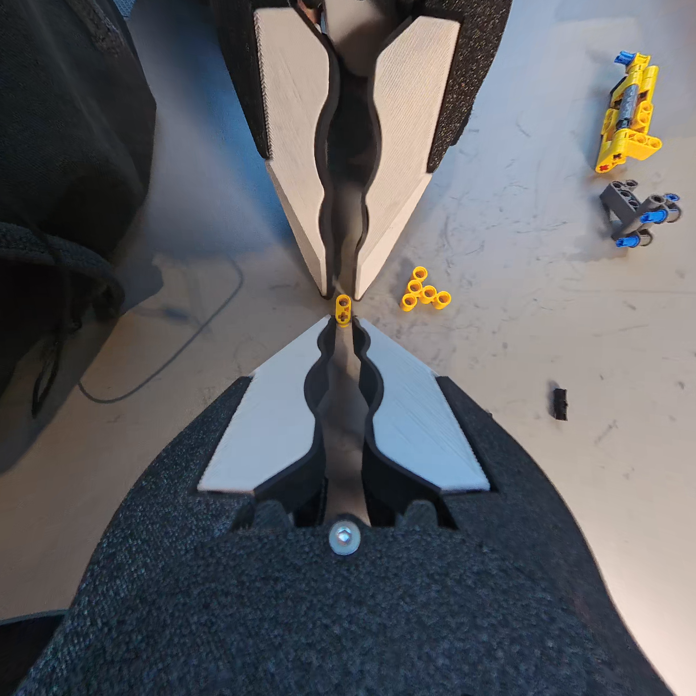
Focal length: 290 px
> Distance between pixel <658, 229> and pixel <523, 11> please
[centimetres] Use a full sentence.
The segment joining pixel <658, 229> and pixel <523, 11> has a length of 16.9 centimetres.
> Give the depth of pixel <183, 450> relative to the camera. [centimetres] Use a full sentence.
Pixel <183, 450> sits 7.1 centimetres from the camera.
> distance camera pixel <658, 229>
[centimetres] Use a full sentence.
From the lens, pixel <658, 229> is about 17.1 centimetres away.
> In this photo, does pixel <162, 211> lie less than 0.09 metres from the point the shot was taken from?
no
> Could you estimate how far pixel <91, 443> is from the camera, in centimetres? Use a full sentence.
Measured from the camera, pixel <91, 443> is 14.2 centimetres away.
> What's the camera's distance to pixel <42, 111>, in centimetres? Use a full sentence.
From where the picture was taken, pixel <42, 111> is about 11.0 centimetres away.
